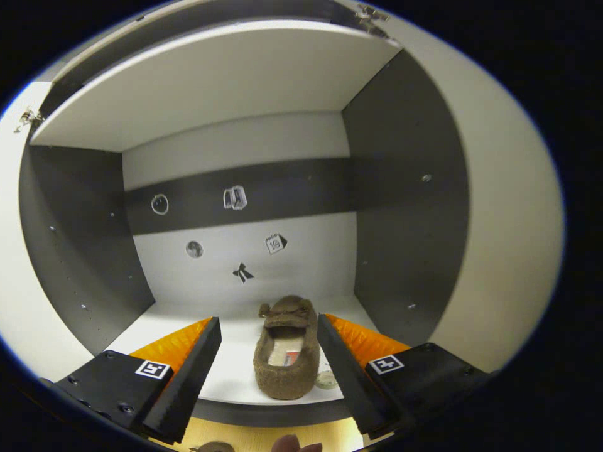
- the spot at (299, 320) vs the spot at (274, 295) nearer: The spot at (299, 320).
- measured depth of the shelf @ (238, 370): 217 mm.
- farther one between the spot at (95, 182) and the spot at (213, 301): The spot at (213, 301).
- lens-to-spot at (342, 211) distance: 396 mm.
- the spot at (160, 91) distance from lens: 151 mm.
